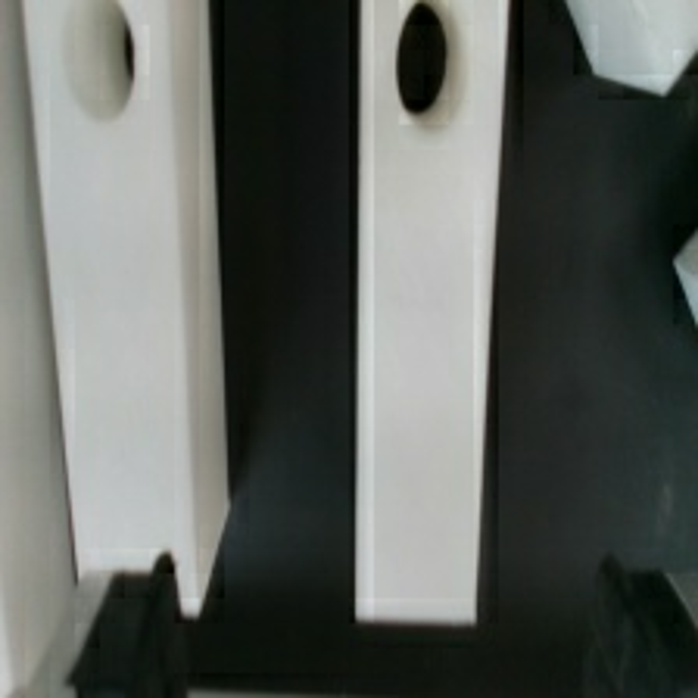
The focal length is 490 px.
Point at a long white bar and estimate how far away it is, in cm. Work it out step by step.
Location: (431, 182)
Edges: (359, 309), (487, 312)
Span in pixels = sqrt((487 - 359)^2 + (312 - 309)^2) = 128 px
Physical span ≈ 2.9 cm
Distance = focal length * physical span / span in pixels = 490 * 2.9 / 128 = 11.1 cm
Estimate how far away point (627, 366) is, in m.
0.146
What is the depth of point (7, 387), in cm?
11.8
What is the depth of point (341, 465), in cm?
15.2
